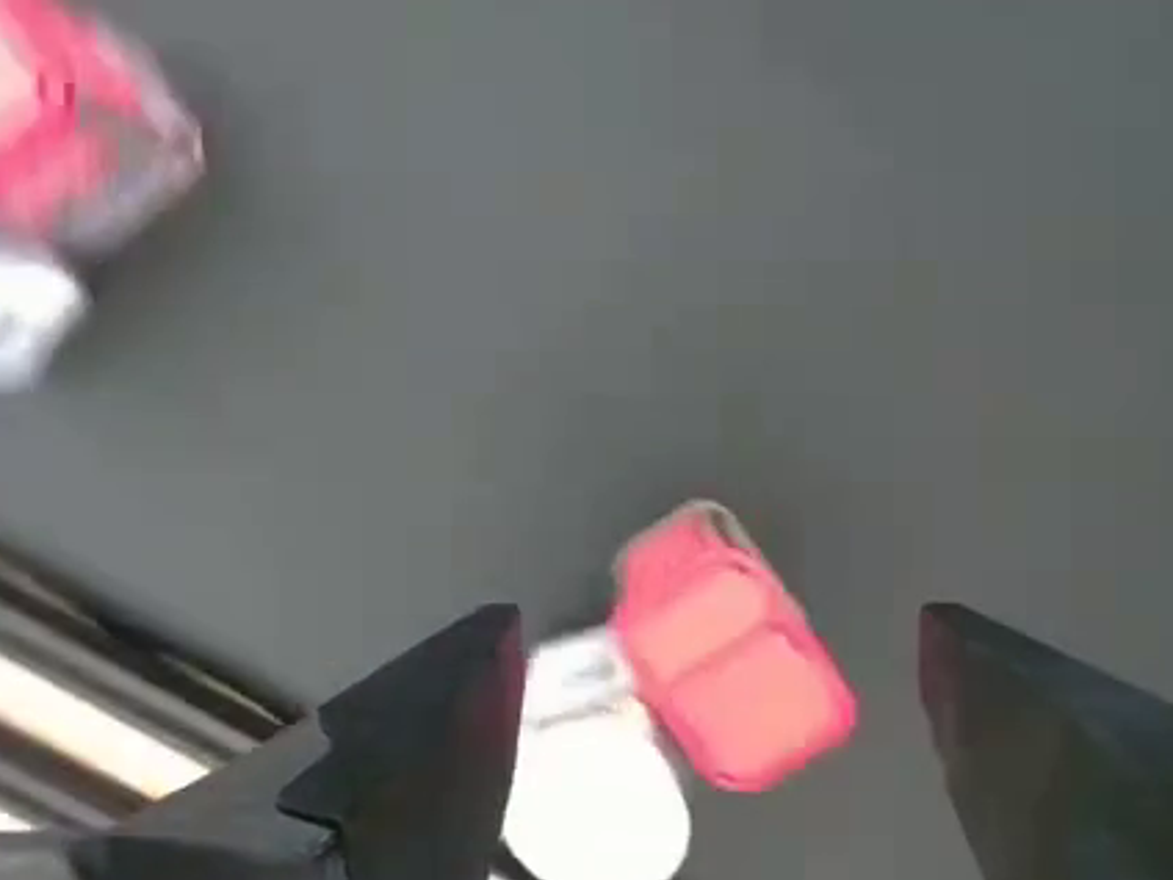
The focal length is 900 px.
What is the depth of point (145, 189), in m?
0.300
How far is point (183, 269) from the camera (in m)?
0.313
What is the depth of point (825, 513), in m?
0.330
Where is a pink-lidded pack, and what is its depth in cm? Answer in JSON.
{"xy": [742, 684], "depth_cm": 25.7}
